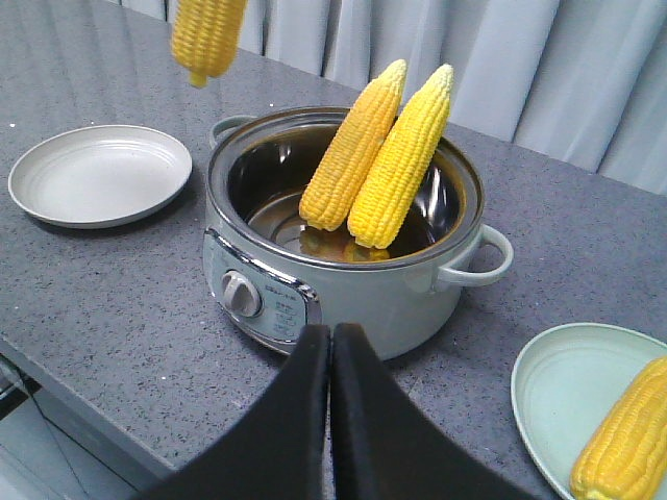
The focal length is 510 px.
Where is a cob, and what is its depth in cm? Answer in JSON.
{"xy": [327, 198], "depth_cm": 48.0}
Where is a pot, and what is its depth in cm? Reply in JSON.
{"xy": [281, 275], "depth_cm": 37.4}
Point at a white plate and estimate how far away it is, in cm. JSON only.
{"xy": [105, 176], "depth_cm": 62.7}
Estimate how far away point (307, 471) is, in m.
0.062
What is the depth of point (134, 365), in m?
0.443
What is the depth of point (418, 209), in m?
0.516
